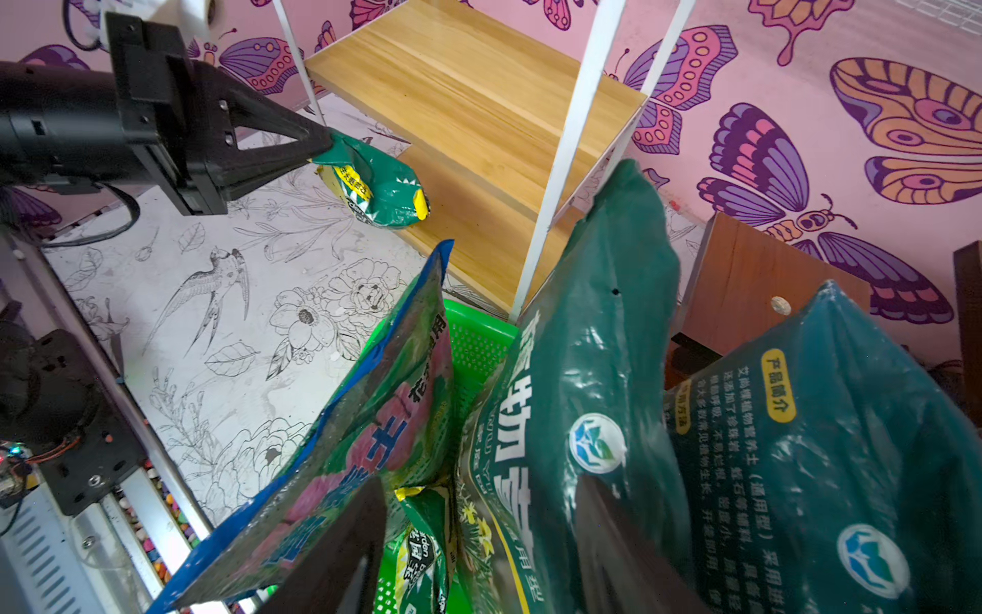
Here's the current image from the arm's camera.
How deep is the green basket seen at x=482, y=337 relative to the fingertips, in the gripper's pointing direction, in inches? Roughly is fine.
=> 10 in
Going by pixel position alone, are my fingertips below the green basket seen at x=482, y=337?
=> yes
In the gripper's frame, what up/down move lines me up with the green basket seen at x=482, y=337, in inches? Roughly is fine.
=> down: 4 in
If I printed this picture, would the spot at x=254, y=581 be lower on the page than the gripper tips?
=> yes
